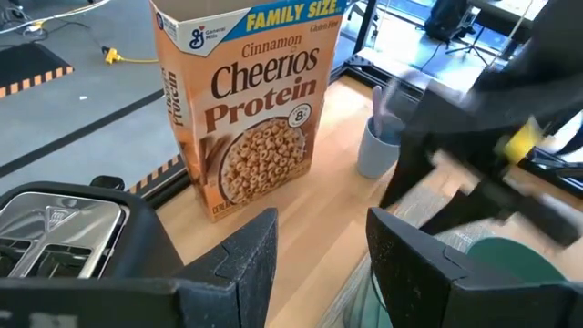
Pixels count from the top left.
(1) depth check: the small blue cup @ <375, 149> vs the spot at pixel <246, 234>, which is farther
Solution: the small blue cup @ <375, 149>
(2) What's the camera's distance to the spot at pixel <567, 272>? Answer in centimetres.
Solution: 47.7 centimetres
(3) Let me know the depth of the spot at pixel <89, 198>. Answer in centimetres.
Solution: 26.2 centimetres
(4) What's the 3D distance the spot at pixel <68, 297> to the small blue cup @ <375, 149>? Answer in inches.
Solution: 19.0 inches
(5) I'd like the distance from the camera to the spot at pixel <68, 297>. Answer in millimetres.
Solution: 36 millimetres
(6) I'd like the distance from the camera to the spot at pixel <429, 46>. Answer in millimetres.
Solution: 2967 millimetres
